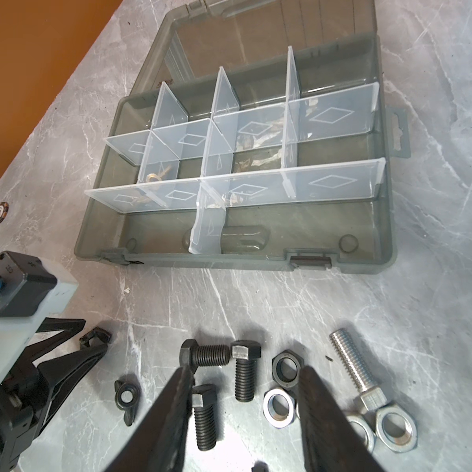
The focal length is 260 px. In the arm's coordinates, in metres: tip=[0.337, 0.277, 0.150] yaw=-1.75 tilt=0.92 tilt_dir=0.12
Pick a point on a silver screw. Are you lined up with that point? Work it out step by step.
Silver screw: at (363, 379)
Going straight down, the gripper lands at: (302, 360)
Offset right in the image ~ 0.043 m
Offset up in the image ~ -0.009 m
Image right, in the arm's axes = (cos(yaw), sin(yaw)) = (cos(-1.75), sin(-1.75)) = (-0.178, -0.984)
Image up, in the arm's axes = (-sin(yaw), cos(yaw)) = (0.984, -0.178)
Move = offset right * image right + offset up * image up = 0.043 * (-0.178, -0.984) + (-0.009) * (0.984, -0.178) = (-0.017, -0.041) m
Target = tip + move = (0.337, 0.277) + (-0.017, -0.041) = (0.320, 0.236) m
Distance to move = sqrt((-0.017)**2 + (-0.041)**2) = 0.044 m
Lined up (within 0.02 m)? 0.044 >= 0.02, so no
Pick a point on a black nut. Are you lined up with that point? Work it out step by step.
Black nut: at (287, 382)
Going straight down, the gripper lands at: (302, 360)
Offset right in the image ~ -0.010 m
Offset up in the image ~ -0.013 m
Image right, in the arm's axes = (cos(yaw), sin(yaw)) = (cos(-1.75), sin(-1.75)) = (-0.178, -0.984)
Image up, in the arm's axes = (-sin(yaw), cos(yaw)) = (0.984, -0.178)
Move = offset right * image right + offset up * image up = -0.010 * (-0.178, -0.984) + (-0.013) * (0.984, -0.178) = (-0.011, 0.012) m
Target = tip + move = (0.337, 0.277) + (-0.011, 0.012) = (0.326, 0.289) m
Distance to move = sqrt((-0.011)**2 + 0.012**2) = 0.016 m
Lined up (within 0.02 m)? 0.016 < 0.02, so yes
